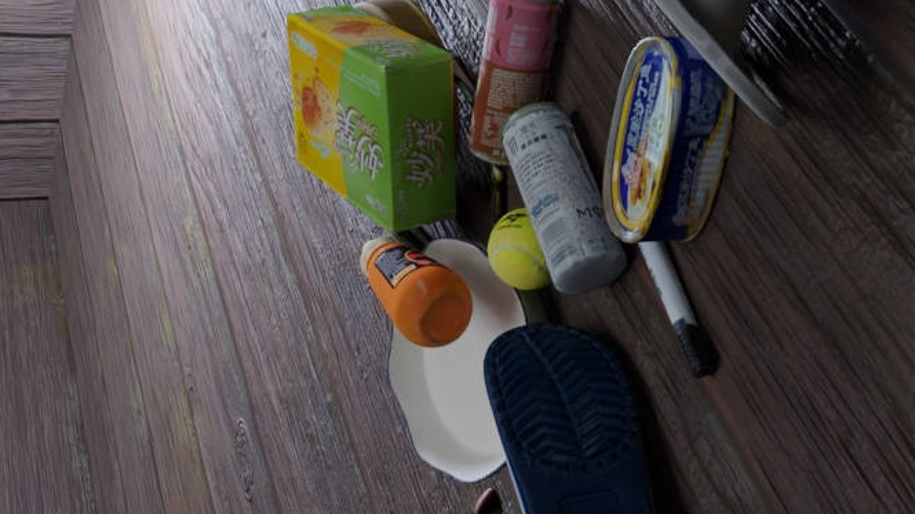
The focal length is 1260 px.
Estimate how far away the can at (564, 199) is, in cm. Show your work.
Edges: (528, 105), (597, 289)
Physical size ≈ 15.2 cm
Size in the image = √((597 − 528)² + (289 − 105)²) = 197 px
Depth = focal length × physical size / size in the image = 1260 × 15.2 / 197 = 97.2 cm
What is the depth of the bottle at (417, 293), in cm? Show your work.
Edges: (380, 237), (449, 345)
Physical size ≈ 11.0 cm
Size in the image = √((449 − 380)² + (345 − 237)²) = 128 px
Depth = focal length × physical size / size in the image = 1260 × 11.0 / 128 = 108.3 cm
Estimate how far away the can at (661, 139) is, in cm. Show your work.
Edges: (681, 38), (646, 242)
Physical size ≈ 14.1 cm
Size in the image = √((681 − 646)² + (242 − 38)²) = 207 px
Depth = focal length × physical size / size in the image = 1260 × 14.1 / 207 = 85.8 cm
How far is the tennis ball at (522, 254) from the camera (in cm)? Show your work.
Edges: (506, 212), (534, 290)
Physical size ≈ 6.6 cm
Size in the image = √((534 − 506)² + (290 − 212)²) = 83 px
Depth = focal length × physical size / size in the image = 1260 × 6.6 / 83 = 100.2 cm
